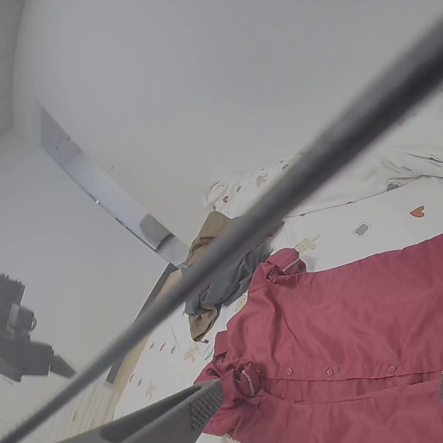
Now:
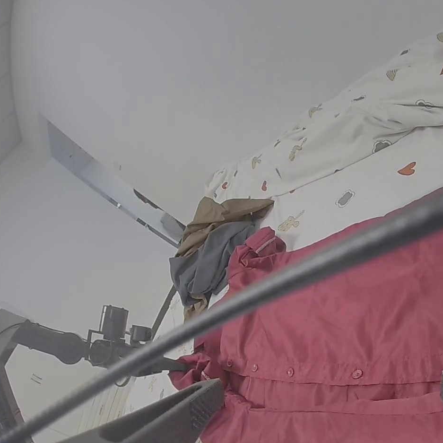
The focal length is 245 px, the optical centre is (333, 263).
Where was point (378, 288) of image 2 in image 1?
[403, 305]
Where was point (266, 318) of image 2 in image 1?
[297, 329]
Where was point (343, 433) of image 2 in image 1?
[389, 410]
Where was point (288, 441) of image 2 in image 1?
[340, 424]
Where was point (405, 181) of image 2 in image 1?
[417, 221]
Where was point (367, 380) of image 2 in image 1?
[400, 372]
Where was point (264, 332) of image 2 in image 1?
[295, 340]
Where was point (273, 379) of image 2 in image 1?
[310, 379]
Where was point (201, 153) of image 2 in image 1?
[201, 163]
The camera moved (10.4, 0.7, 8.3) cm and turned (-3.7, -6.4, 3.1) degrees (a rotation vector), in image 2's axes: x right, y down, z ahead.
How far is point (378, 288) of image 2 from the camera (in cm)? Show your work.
Same point in image 1: (403, 305)
Lens distortion: small
Corrected for the turn = (403, 305) rotated by (3.7, 6.4, -3.1) degrees = (435, 285)
Shift in x = 435 − 378 = 57 px
Pixels from centre = 435 − 333 = 102 px
Depth = (focal length × move right − pixels from centre × move ahead) / shift = (245 × 10.4 − 102 × 8.3) / 57 = (2548 − 846.6) / 57 = 1701.4 / 57 = 29.8 cm
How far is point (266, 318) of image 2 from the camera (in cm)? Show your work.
Same point in image 1: (297, 329)
Lens distortion: small
Corrected for the turn = (297, 329) rotated by (3.7, 6.4, -3.1) degrees = (328, 313)
Shift in x = 328 − 266 = 62 px
Pixels from centre = 328 − 333 = -5 px
Depth = (focal length × move right − pixels from centre × move ahead) / shift = (245 × 10.4 − (-5) × 8.3) / 62 = (2548 − (-41.5)) / 62 = 2589.5 / 62 = 41.8 cm
